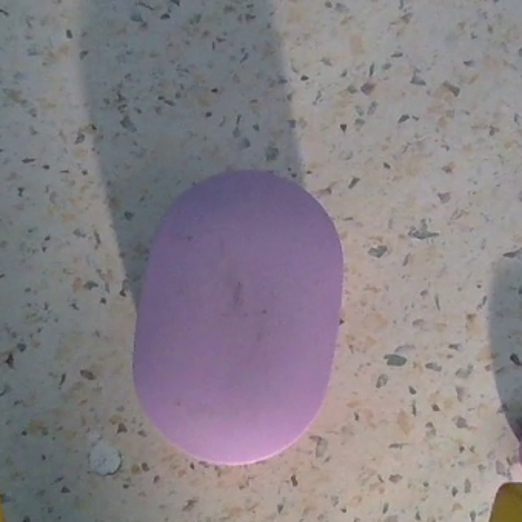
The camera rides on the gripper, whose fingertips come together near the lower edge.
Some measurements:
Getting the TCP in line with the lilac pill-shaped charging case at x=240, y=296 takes 1 millimeter to the left and 19 millimeters up.
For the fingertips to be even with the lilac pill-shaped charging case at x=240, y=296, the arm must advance 37 millimeters.
